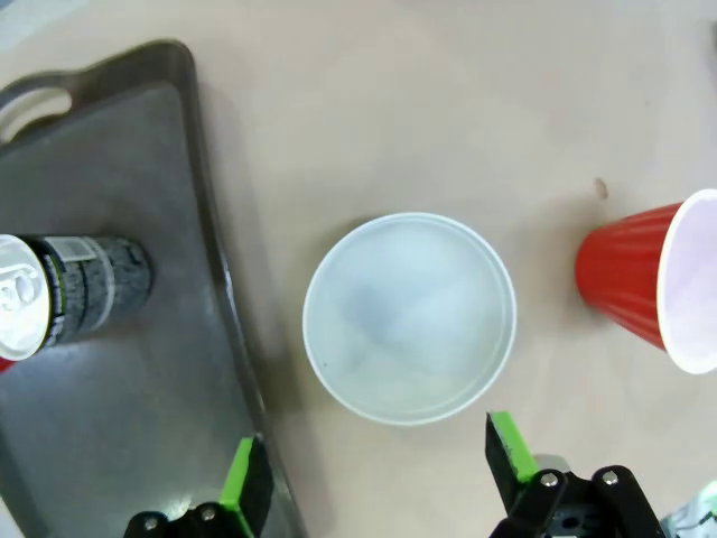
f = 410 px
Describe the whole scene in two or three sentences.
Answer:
A dark metal tray with a black patterned can on it sits at the left of a pale beige surface. A round, whitish translucent container or lid is in the middle, and a red cup with a white interior is at the right. Two black gripper fingers with bright green pads reach in from the bottom edge.
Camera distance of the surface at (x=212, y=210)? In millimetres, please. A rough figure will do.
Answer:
228mm
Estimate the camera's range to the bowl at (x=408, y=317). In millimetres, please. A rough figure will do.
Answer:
254mm
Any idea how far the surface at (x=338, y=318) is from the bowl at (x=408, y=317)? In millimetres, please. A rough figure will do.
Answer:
45mm
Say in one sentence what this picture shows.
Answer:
It shows a robot gripper's view of a pale surface holding a dark tray with a can on it, a round whitish container and a red cup.
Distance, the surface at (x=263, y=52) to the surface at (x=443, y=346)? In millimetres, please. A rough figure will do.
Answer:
221mm
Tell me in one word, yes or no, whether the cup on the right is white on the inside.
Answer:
Yes
